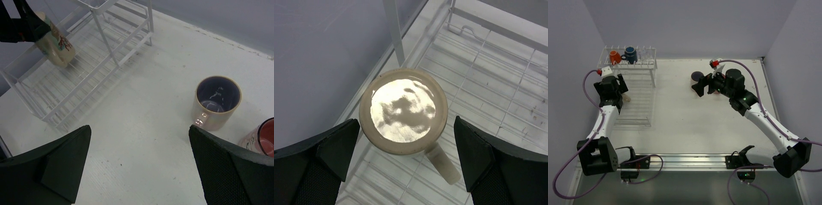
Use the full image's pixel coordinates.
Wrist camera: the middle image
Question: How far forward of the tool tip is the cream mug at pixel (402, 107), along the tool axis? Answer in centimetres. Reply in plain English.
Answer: 0.9 centimeters ahead.

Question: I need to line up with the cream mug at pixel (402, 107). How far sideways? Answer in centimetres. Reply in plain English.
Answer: It's 0.1 centimeters left.

